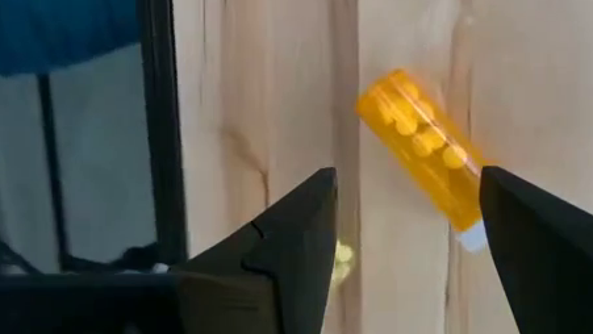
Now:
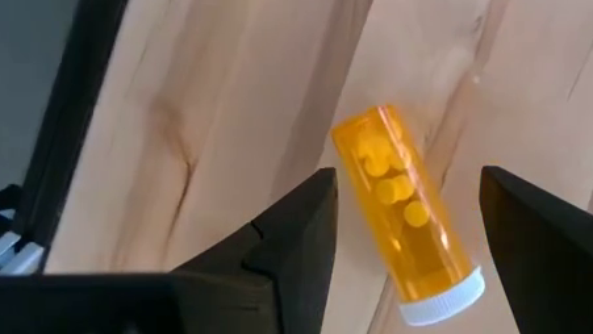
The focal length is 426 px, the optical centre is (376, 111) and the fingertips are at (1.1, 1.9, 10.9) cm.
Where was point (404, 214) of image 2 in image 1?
[444, 159]
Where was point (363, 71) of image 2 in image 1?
[370, 51]
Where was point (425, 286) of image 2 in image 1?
[471, 215]
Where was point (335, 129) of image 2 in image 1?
[359, 106]
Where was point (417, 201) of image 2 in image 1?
[451, 147]
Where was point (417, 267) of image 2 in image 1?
[464, 201]
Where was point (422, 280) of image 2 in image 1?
[470, 211]
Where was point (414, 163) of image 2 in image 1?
[437, 115]
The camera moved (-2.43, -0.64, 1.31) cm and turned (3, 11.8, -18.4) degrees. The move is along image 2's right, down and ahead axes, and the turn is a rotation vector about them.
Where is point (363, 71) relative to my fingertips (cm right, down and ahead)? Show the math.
Match in image 1: (370, 51)
Lens distortion: small
With the camera's turn undone = (370, 51) rotated by (-3, -11.8, 18.4) degrees = (299, 59)
Parallax in x = 299 - 363 = -64 px
Pixels from centre = 299 - 376 = -77 px
Depth = (focal length * move right - pixels from centre * move ahead) / parallax = (426 * (-2.43) - (-77) * 1.31) / (-64) = (-1035.18 - (-100.87)) / (-64) = -934.31 / (-64) = 14.6 cm
Right of the camera = (x - centre x) * depth / focal length = (363 - 376) * 14.6 / 426 = -0.4 cm
Down from the camera = (y - centre y) * depth / focal length = (71 - 111) * 14.6 / 426 = -1.4 cm
Offset = (right, down, depth) - fingertips = (-0.4, -1.4, 14.6) - (1.1, 1.9, 10.9) = (-1.5, -3.3, 3.7) cm
If I closed now, would that point be between the fingertips? no
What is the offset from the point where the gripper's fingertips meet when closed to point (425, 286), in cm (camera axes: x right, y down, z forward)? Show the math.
Match in image 1: (471, 215)
Lens distortion: small
With the camera's turn undone = (471, 215) rotated by (-3, -11.8, 18.4) degrees = (343, 248)
Parallax in x = 343 - 425 = -82 px
Pixels from centre = 343 - 376 = -33 px
Depth = (focal length * move right - pixels from centre * move ahead) / parallax = (426 * (-2.43) - (-33) * 1.31) / (-82) = (-1035.18 - (-43.23)) / (-82) = -991.95 / (-82) = 12.1 cm
Right of the camera = (x - centre x) * depth / focal length = (425 - 376) * 12.1 / 426 = 1.4 cm
Down from the camera = (y - centre y) * depth / focal length = (286 - 111) * 12.1 / 426 = 5.0 cm
Offset = (right, down, depth) - fingertips = (1.4, 5.0, 12.1) - (1.1, 1.9, 10.9) = (0.3, 3.1, 1.2) cm
If I closed now, would that point be between the fingertips? no
